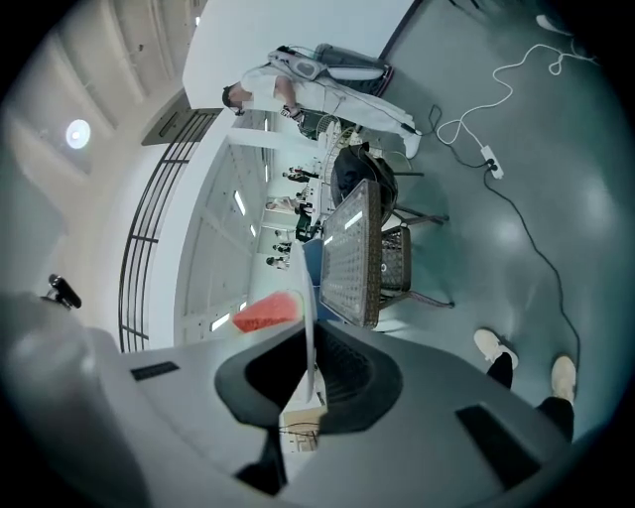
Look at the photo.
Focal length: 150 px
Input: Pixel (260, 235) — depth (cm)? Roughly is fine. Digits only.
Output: 586
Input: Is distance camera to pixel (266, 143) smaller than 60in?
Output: No
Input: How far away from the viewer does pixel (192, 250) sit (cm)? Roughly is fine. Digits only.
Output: 237
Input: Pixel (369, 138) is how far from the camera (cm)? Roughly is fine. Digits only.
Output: 178
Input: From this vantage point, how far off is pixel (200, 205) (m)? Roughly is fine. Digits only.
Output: 1.98
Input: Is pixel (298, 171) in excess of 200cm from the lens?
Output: Yes
